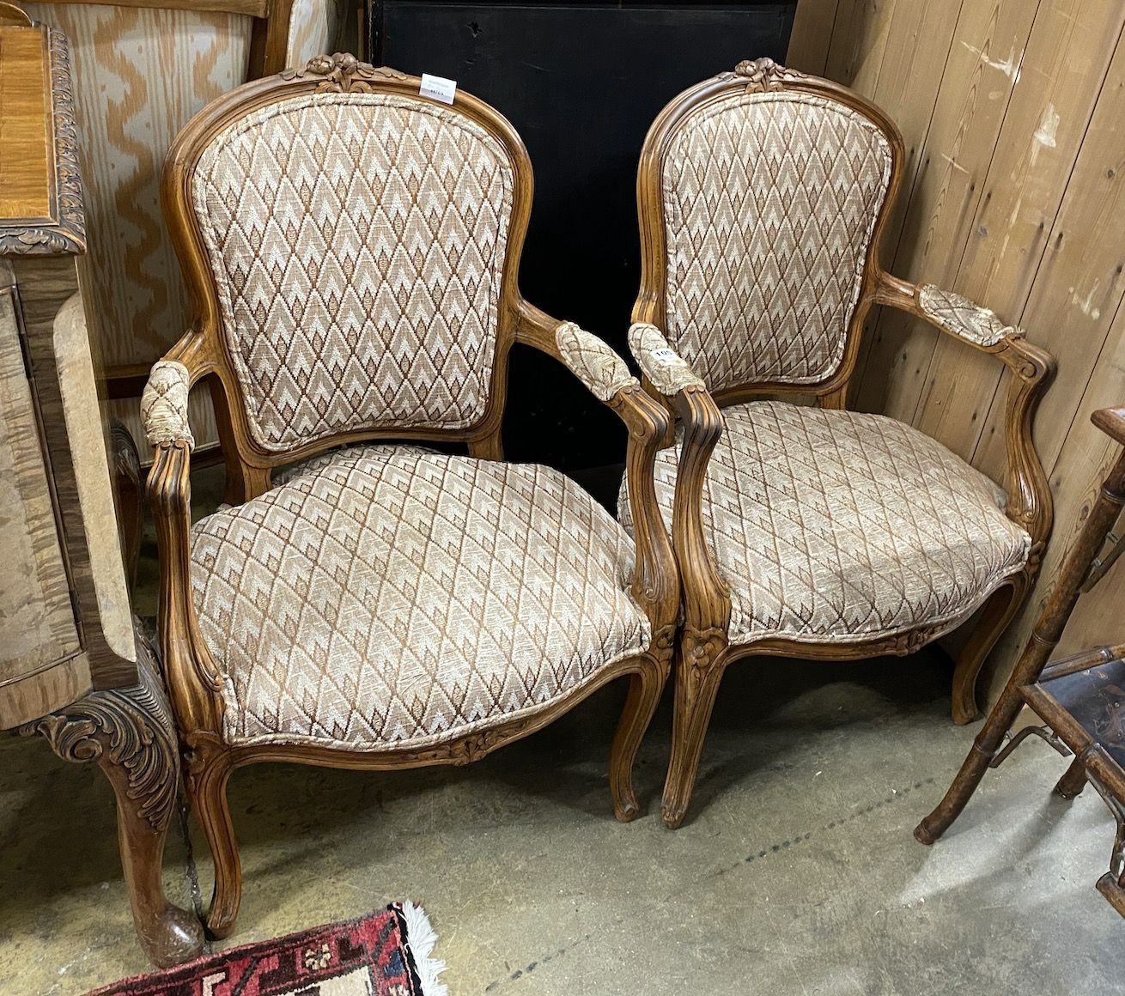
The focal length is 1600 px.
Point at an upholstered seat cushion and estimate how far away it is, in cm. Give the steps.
Pixel: (407, 598)
Edges: (202, 618), (630, 574)
Apparent size = sqrt((630 - 202)**2 + (618 - 574)**2) = 430 px
Physical size ~ 51.4 cm
Depth = focal length * physical size / apparent size = 1600 * 51.4 / 430 = 191.3 cm
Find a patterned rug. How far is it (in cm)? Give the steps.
Pixel: (313, 963)
Edges: (87, 994), (431, 946)
Apparent size = sqrt((431 - 87)**2 + (994 - 946)**2) = 347 px
Physical size ~ 42.5 cm
Depth = focal length * physical size / apparent size = 1600 * 42.5 / 347 = 196.0 cm
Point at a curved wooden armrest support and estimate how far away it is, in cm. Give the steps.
Pixel: (174, 543)
Edges: (174, 347), (191, 728)
Apparent size = sqrt((191 - 174)**2 + (728 - 347)**2) = 381 px
Physical size ~ 42.2 cm
Depth = focal length * physical size / apparent size = 1600 * 42.2 / 381 = 177.2 cm
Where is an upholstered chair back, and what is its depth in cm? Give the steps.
Pixel: (355, 259)
Edges: (344, 90), (368, 434)
Apparent size = sqrt((368 - 344)**2 + (434 - 90)**2) = 345 px
Physical size ~ 43.7 cm
Depth = focal length * physical size / apparent size = 1600 * 43.7 / 345 = 202.7 cm
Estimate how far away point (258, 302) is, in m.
1.975
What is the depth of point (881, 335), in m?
2.509
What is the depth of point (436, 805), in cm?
217.4
